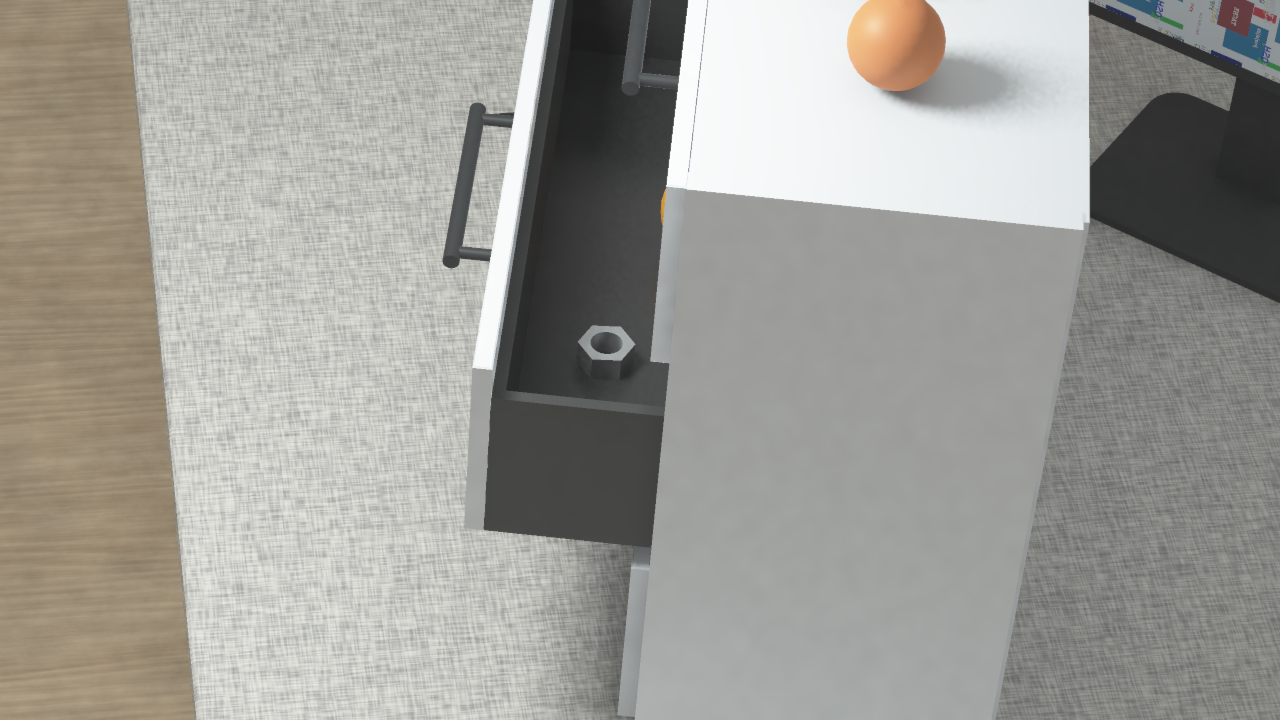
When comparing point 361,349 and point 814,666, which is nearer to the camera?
point 814,666

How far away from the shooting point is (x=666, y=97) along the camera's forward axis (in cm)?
275.2

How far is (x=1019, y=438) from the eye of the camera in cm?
231.3

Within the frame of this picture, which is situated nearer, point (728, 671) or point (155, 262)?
point (728, 671)

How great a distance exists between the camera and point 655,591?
2.424 m

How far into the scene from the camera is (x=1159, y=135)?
3.016m

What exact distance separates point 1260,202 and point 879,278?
2.630 feet

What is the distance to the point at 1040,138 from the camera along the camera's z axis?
88.97 inches

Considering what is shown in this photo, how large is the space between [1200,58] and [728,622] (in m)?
0.710

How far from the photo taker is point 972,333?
226.1 centimetres

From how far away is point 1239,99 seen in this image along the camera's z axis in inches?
115.33

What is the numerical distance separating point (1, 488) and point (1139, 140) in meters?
1.332

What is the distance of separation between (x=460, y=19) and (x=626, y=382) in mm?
625

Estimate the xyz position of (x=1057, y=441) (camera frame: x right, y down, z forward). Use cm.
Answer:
(29.2, 5.7, 277.4)

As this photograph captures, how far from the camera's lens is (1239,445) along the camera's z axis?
2.784 metres

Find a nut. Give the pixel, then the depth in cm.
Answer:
[605, 343], 255.2 cm

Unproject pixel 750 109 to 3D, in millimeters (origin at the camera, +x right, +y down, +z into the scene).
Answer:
(63, -143, 2262)

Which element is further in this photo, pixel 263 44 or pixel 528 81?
pixel 263 44
